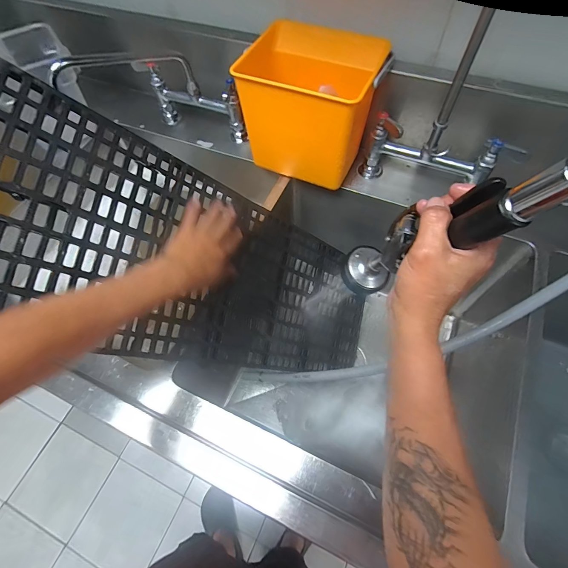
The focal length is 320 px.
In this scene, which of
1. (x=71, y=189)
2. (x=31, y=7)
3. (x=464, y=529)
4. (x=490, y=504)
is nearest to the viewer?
(x=464, y=529)

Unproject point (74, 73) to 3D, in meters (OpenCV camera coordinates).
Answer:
(-0.459, -0.462, 0.709)

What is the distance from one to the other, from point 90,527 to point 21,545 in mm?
215

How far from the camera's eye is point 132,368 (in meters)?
0.528

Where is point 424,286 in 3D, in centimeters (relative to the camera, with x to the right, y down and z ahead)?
(11.8, 0.2, 27.2)

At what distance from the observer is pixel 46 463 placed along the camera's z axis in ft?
4.032

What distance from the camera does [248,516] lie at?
3.783 ft

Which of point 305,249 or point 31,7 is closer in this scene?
point 305,249

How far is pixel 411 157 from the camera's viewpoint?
64.2cm

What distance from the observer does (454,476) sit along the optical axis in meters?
0.263

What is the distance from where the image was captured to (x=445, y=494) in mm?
259

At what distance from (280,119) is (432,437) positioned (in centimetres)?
56.3

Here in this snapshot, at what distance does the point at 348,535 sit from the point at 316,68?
73.8 cm

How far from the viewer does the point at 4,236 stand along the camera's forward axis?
14.13 inches

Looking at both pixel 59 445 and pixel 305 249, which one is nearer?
pixel 305 249

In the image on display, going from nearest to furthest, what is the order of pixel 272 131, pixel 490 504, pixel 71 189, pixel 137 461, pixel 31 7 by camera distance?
pixel 71 189, pixel 490 504, pixel 272 131, pixel 31 7, pixel 137 461

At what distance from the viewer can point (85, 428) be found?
127.3 centimetres

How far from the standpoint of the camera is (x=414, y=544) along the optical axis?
25.9 cm

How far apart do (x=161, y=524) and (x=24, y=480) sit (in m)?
0.543

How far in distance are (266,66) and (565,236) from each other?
2.424 feet

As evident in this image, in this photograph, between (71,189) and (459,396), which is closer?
(71,189)

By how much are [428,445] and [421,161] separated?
0.542 m

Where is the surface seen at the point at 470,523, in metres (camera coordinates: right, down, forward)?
(0.145, 0.187, 0.253)
